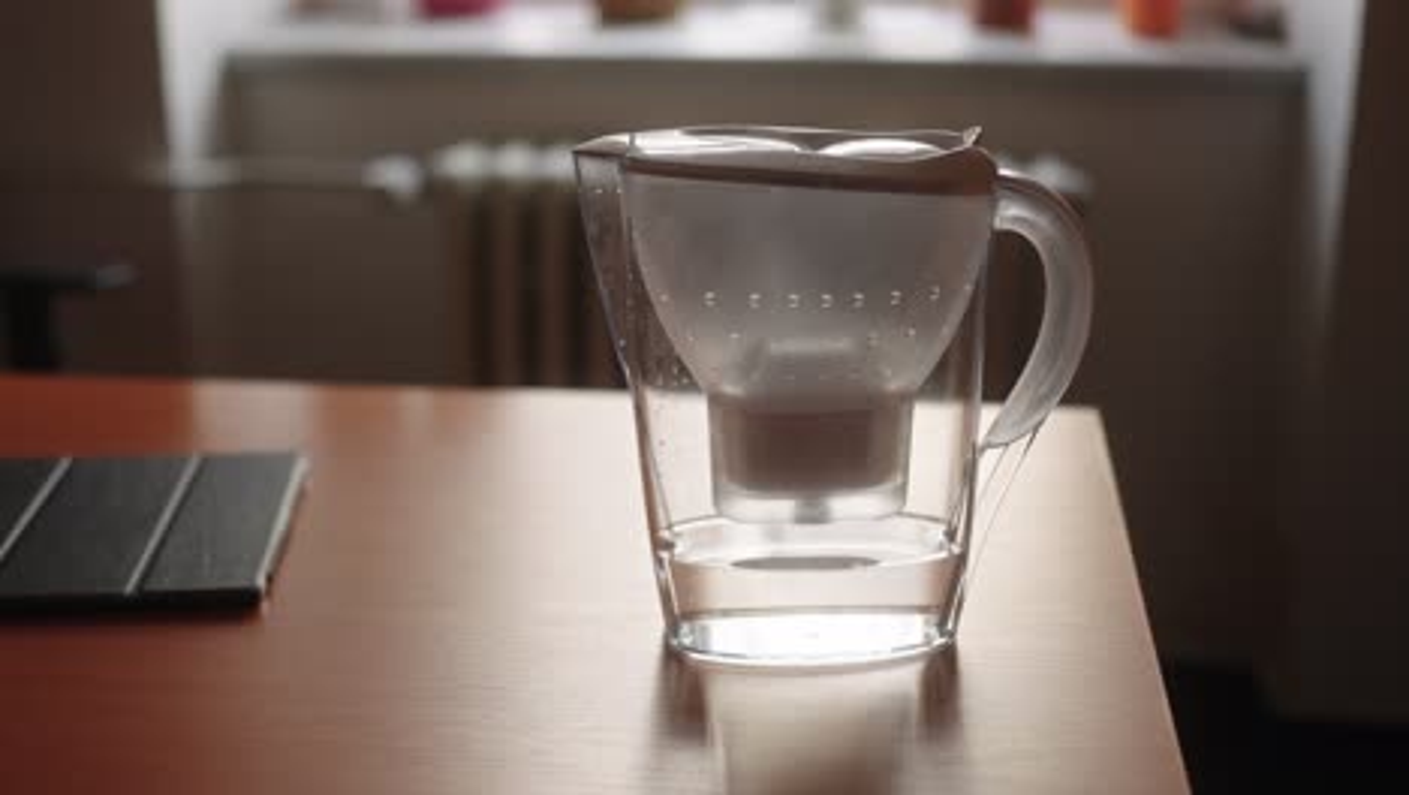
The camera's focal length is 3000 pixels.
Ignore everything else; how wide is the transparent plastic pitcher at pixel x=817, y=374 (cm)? Roughly 27 centimeters
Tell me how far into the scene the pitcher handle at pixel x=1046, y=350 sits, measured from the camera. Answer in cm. Roughly 156 centimeters
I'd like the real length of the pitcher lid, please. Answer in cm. Roughly 21 centimeters
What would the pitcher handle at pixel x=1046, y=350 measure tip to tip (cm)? Roughly 22 centimeters
